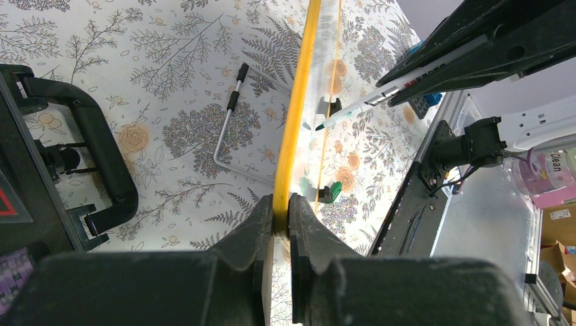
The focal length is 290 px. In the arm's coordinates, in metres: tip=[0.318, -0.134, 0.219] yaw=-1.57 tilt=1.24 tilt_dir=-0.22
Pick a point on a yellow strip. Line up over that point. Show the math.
Yellow strip: at (280, 198)
Going straight down, the gripper lands at: (182, 230)
Gap right in the image ~ -0.017 m (measured parallel to the ground, though from here the point appears right of the landing spot)
Gap up in the image ~ -0.004 m
Image right, in the arm's axes = (cos(yaw), sin(yaw)) = (cos(-1.57), sin(-1.57)) = (0.001, -1.000)
Image up, in the arm's axes = (-sin(yaw), cos(yaw)) = (1.000, 0.001)
Move = gap right * image right + gap up * image up = -0.017 * (0.001, -1.000) + (-0.004) * (1.000, 0.001) = (-0.004, 0.017) m
Goal = tip + move = (0.318, -0.134) + (-0.004, 0.017) = (0.314, -0.117) m
Length of the move = sqrt((-0.004)**2 + 0.017**2) = 0.017 m
Lined up before moving (within 0.02 m)? 0.017 < 0.02, so yes
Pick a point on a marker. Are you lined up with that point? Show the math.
Marker: at (382, 93)
Going straight down, the gripper lands at: (182, 230)
Gap right in the image ~ 0.072 m
Gap up in the image ~ 0.082 m
Image right, in the arm's axes = (cos(yaw), sin(yaw)) = (cos(-1.57), sin(-1.57)) = (0.001, -1.000)
Image up, in the arm's axes = (-sin(yaw), cos(yaw)) = (1.000, 0.001)
Move = gap right * image right + gap up * image up = 0.072 * (0.001, -1.000) + 0.082 * (1.000, 0.001) = (0.082, -0.072) m
Goal = tip + move = (0.318, -0.134) + (0.082, -0.072) = (0.400, -0.206) m
Length of the move = sqrt(0.082**2 + (-0.072)**2) = 0.109 m
Lined up (within 0.02 m)? 0.109 >= 0.02, so no
